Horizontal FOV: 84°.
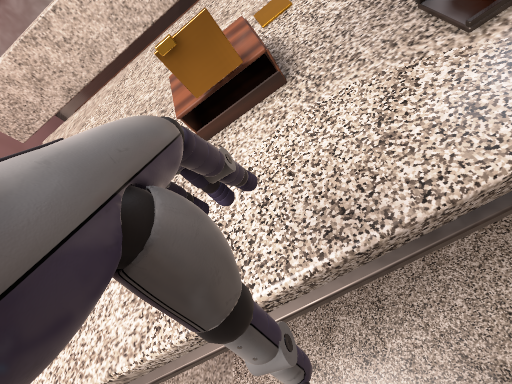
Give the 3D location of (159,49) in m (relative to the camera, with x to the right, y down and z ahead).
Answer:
(-0.124, -0.183, 0.364)

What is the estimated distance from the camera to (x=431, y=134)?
0.306 metres

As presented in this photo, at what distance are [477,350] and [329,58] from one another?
871mm

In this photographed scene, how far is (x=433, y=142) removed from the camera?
30.1 cm

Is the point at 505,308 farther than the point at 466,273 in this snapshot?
No

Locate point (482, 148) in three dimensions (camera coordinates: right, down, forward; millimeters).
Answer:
(218, -42, 273)

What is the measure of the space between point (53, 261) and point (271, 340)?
9.1 centimetres

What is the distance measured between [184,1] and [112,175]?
1.949m

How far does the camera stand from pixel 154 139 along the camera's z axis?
0.335ft

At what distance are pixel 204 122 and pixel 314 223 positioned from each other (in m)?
0.326

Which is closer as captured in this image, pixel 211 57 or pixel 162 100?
pixel 211 57

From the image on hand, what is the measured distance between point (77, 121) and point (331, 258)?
3.436 ft

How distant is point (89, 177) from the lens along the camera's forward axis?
0.069 meters

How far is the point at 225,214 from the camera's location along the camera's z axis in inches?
16.20

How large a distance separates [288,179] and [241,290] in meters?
0.283

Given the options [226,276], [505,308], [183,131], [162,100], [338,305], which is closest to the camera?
[226,276]

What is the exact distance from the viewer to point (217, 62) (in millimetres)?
406

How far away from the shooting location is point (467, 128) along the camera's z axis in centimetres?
28.9

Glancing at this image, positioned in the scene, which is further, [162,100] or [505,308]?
[505,308]

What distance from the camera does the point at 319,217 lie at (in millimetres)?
330

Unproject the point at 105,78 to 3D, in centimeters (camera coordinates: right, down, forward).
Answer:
(-96.9, -73.1, 182.9)

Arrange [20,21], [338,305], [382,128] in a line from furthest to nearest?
[20,21] → [338,305] → [382,128]

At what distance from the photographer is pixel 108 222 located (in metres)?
0.067
